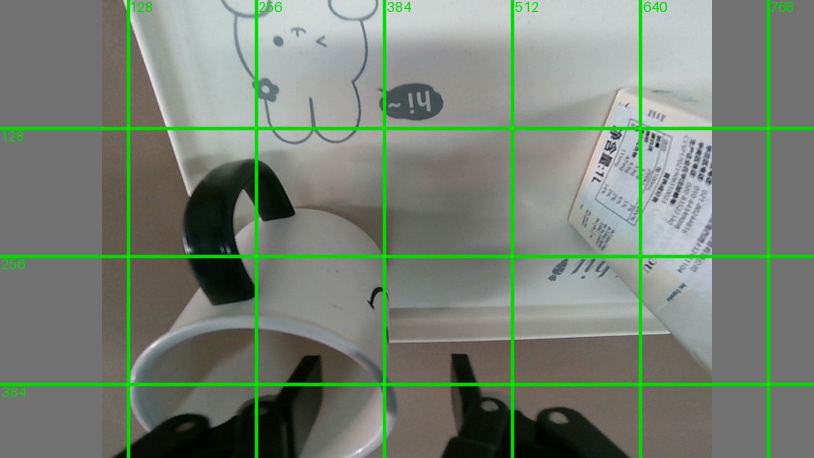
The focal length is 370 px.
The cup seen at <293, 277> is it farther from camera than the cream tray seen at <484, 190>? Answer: No
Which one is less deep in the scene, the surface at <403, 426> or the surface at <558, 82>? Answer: Of the surface at <403, 426> and the surface at <558, 82>, the one in front from the camera's view is the surface at <558, 82>.
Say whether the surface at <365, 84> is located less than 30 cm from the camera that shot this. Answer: Yes
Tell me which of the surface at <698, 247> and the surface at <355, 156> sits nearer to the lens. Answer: Of the two, the surface at <698, 247> and the surface at <355, 156>, the one nearest the camera is the surface at <698, 247>.
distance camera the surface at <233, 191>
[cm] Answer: The surface at <233, 191> has a depth from the camera of 12.4 cm.
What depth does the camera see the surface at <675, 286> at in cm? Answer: The estimated depth of the surface at <675, 286> from the camera is 13.7 cm.
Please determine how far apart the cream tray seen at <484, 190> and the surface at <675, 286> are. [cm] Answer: The distance separating the cream tray seen at <484, 190> and the surface at <675, 286> is roughly 9.1 cm.
